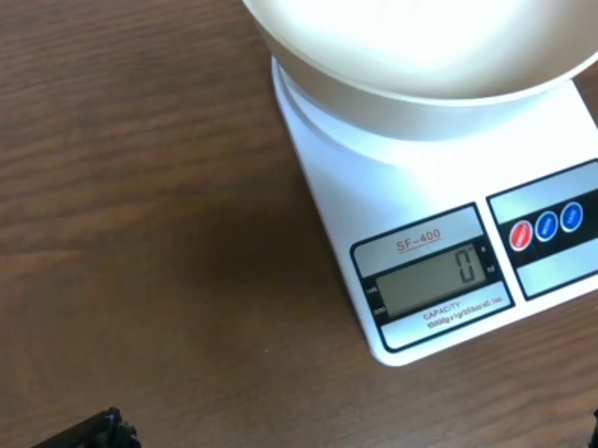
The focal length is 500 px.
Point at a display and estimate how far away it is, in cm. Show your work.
Position in the image: (425, 281)
Opposite edges: (383, 298), (478, 261)
Apparent size = sqrt((478 - 383)^2 + (298 - 261)^2) = 102 px
Real size: about 5.0 cm
Distance from the camera = focal length * real size / apparent size = 500 * 5.0 / 102 = 24.5 cm
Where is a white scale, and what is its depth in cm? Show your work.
Position in the image: (481, 225)
Opposite edges: (323, 220), (589, 116)
Apparent size = sqrt((589 - 323)^2 + (220 - 116)^2) = 286 px
Real size: about 15.0 cm
Distance from the camera = focal length * real size / apparent size = 500 * 15.0 / 286 = 26.2 cm
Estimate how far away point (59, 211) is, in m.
0.26
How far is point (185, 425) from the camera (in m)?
0.23
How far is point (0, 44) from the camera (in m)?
0.28
